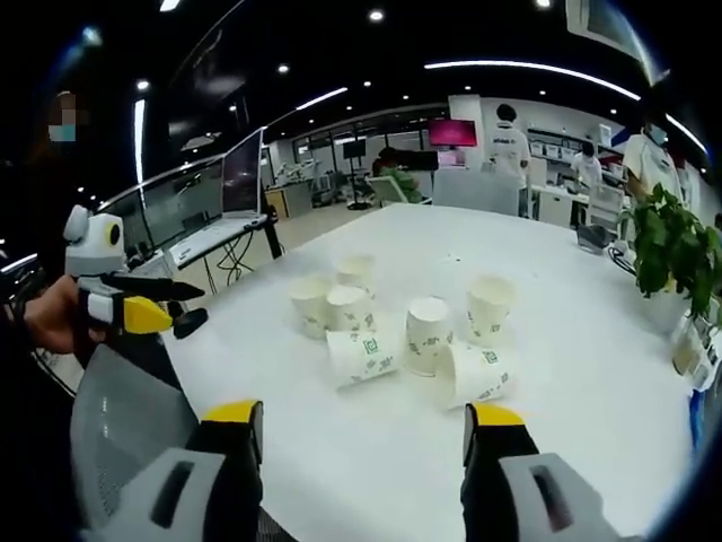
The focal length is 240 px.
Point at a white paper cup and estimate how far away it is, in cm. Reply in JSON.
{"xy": [350, 302], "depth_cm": 30.6}
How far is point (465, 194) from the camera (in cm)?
100.2
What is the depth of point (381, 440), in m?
0.21
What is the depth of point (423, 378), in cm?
27.9
